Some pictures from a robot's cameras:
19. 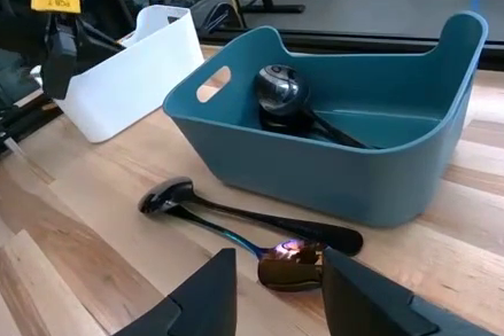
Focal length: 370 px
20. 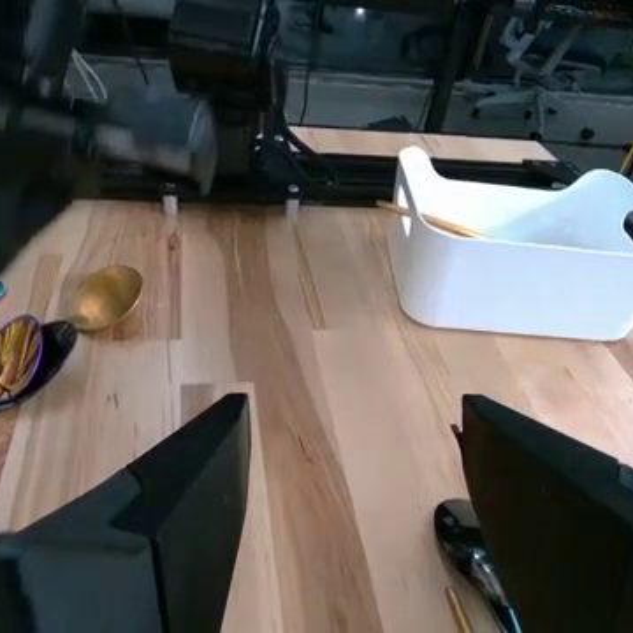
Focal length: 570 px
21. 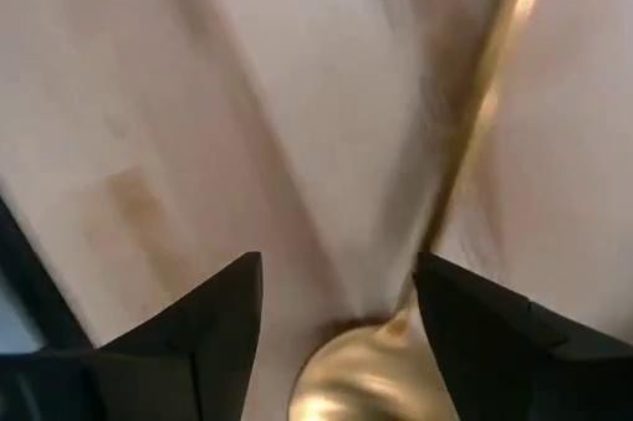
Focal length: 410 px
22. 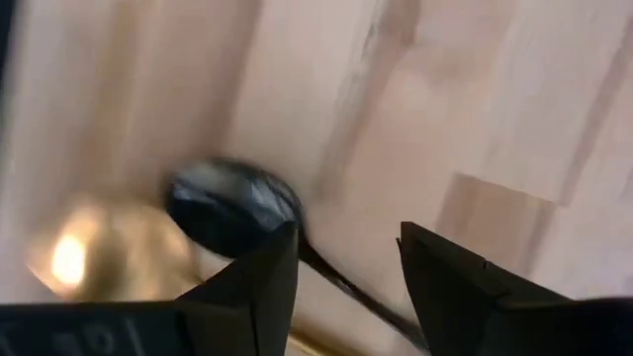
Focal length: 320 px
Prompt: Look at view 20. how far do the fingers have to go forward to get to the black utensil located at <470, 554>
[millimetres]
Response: About 120 mm, forward only.

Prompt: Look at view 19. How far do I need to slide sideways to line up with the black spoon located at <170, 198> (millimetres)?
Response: My estimate is 76 mm to the left.

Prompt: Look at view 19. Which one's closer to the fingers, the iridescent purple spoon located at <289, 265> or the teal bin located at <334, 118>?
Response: Pretty sure it's the iridescent purple spoon.

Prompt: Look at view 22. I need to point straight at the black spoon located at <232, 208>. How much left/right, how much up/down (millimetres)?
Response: 45 mm to the left and 2 mm up should do it.

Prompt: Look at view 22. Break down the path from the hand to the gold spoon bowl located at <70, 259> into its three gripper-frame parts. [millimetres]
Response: Head 95 mm to the left, 7 mm down and 6 mm back.

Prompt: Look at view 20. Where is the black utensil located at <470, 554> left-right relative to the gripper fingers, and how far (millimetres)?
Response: Maybe 67 mm to the right.

